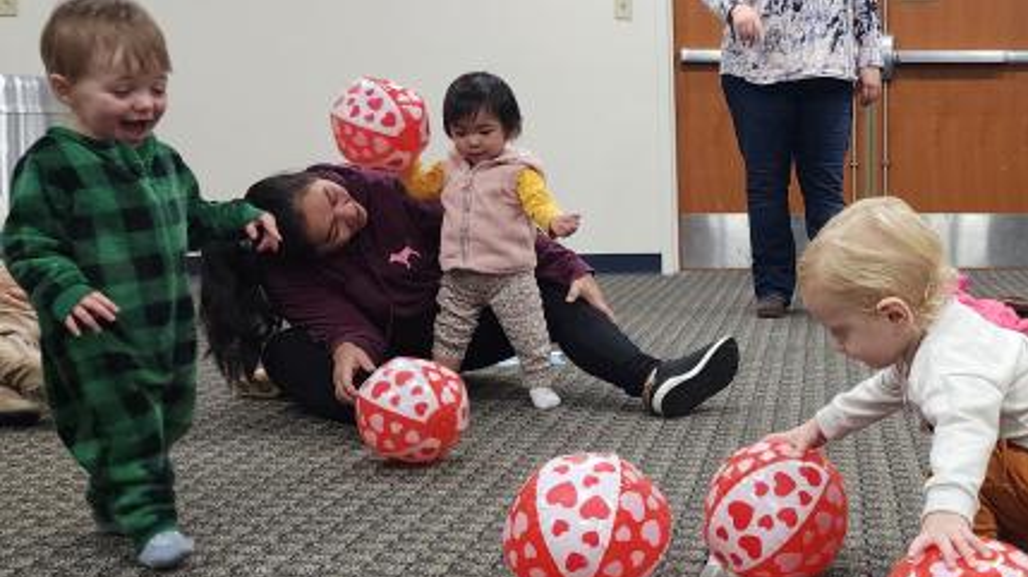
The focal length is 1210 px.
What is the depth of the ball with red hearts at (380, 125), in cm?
258.0
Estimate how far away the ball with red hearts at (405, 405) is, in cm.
194.3
